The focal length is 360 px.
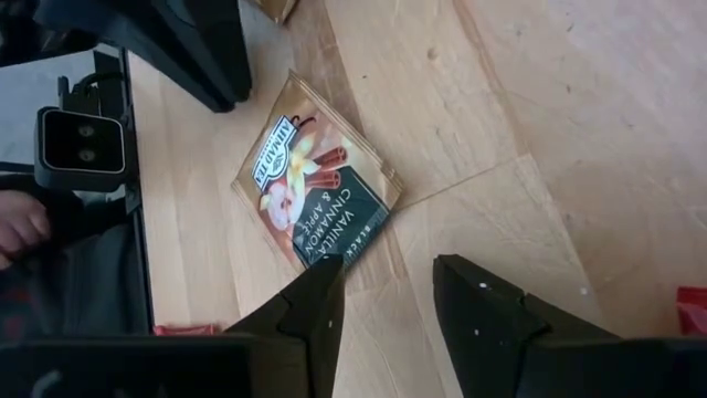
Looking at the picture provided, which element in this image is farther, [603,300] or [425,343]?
[425,343]

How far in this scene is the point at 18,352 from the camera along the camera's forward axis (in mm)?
35

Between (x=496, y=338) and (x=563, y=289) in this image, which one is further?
(x=563, y=289)

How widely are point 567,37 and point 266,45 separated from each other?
0.12m

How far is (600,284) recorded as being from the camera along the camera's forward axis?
8.6cm

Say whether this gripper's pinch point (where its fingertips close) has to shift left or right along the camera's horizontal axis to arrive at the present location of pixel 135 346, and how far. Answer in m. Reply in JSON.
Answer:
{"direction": "left", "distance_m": 0.032}

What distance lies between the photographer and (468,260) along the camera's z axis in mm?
105

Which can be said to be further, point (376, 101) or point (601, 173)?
point (376, 101)

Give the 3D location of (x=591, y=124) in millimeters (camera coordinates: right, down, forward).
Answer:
(59, -19, 88)

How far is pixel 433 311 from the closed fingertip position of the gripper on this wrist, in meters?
0.02

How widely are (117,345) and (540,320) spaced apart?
64 millimetres

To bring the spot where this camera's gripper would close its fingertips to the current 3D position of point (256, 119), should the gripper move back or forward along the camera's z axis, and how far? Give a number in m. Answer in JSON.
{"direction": "forward", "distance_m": 0.060}

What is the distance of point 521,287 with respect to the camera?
0.10 m

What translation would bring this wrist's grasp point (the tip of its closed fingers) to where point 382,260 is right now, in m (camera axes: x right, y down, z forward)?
(-0.001, 0.002, 0.014)

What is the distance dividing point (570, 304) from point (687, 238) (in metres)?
0.03

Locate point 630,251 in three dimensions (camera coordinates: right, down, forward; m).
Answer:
(0.065, 0.012, 0.083)

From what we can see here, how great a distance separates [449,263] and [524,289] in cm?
2.2

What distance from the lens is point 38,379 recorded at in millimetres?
36

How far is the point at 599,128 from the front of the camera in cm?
8.7

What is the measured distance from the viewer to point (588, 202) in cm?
8.8

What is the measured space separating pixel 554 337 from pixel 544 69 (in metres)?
0.07

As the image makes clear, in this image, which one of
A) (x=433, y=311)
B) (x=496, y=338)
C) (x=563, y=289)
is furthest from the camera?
(x=433, y=311)

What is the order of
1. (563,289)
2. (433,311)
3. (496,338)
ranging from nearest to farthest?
(496,338) < (563,289) < (433,311)

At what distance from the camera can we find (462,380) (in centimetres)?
8.6

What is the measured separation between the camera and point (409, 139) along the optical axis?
119 millimetres

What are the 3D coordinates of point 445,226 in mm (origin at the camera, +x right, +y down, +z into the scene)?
(28, 8, 110)
